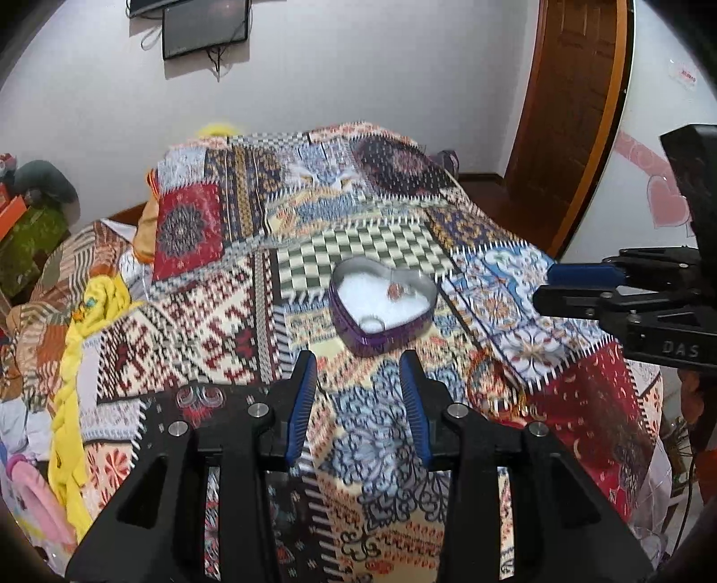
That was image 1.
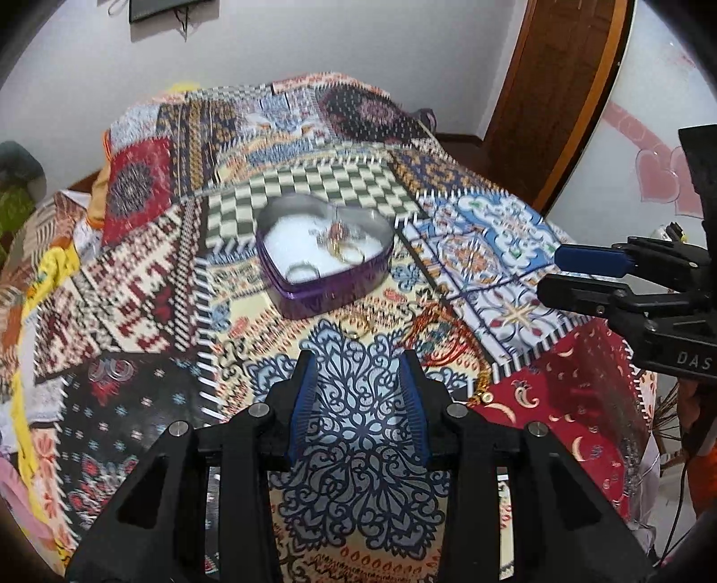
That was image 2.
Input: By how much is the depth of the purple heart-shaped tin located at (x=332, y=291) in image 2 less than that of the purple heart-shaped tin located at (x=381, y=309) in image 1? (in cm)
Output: 7.2 cm
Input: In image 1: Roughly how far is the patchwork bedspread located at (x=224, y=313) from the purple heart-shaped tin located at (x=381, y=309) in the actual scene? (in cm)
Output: 15.5 cm
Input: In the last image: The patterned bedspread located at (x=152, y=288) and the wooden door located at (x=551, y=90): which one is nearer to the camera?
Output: the patterned bedspread
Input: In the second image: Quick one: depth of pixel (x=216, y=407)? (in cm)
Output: 13.5 cm
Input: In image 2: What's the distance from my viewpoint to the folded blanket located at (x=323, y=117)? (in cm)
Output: 55.9 cm
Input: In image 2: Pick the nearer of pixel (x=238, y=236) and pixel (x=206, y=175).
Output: pixel (x=238, y=236)
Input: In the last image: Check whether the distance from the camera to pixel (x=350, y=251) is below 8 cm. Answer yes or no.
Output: no
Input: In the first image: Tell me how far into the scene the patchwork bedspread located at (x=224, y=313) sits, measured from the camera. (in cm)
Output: 25.2 cm
